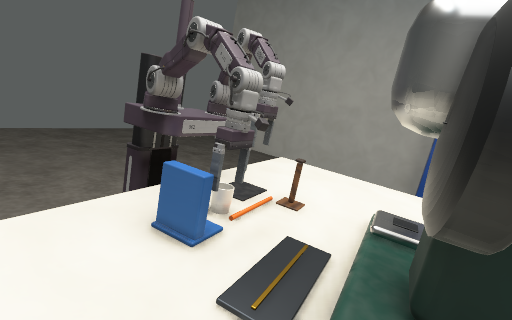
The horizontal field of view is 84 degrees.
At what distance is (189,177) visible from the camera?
2.147ft

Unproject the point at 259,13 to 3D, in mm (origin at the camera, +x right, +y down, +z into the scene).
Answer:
(79, -3308, 6402)

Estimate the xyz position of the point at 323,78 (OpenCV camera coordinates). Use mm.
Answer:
(1398, -1688, 5873)

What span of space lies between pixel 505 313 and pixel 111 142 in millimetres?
5301

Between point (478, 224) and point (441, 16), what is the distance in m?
0.260

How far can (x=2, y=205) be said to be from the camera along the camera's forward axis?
2250 mm

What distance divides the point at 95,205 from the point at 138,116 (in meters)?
0.424

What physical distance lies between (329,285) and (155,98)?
83.3cm

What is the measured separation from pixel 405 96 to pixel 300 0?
21.262ft

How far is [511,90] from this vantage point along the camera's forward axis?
0.201 m

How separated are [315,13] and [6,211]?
19.334 feet

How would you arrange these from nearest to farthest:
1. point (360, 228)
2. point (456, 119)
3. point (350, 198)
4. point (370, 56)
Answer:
point (456, 119) → point (360, 228) → point (350, 198) → point (370, 56)

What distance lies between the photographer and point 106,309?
1.468ft

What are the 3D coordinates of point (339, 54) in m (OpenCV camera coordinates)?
(1.673, -2.114, 5.680)

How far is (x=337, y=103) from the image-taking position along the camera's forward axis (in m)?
5.789

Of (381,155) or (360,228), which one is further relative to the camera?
(381,155)

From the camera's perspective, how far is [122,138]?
17.410 ft

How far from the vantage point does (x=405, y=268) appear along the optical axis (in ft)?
2.184

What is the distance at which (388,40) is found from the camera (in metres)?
5.251

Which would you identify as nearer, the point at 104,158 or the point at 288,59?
the point at 104,158

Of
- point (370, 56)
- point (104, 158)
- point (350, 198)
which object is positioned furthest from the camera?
point (370, 56)

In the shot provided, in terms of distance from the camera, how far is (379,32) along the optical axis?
530.8 cm

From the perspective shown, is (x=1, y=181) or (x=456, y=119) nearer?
(x=456, y=119)
